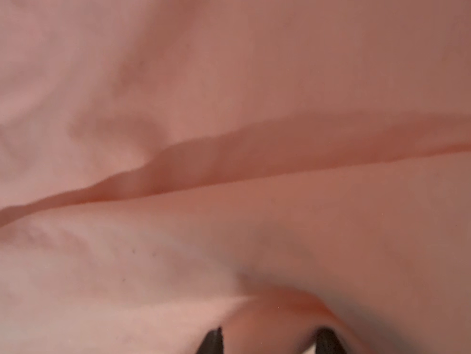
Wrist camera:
Estimate the straight-line distance from the gripper tips to the cloth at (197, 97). Tell me briefly.
Answer: Around 7.3 centimetres to the cloth.
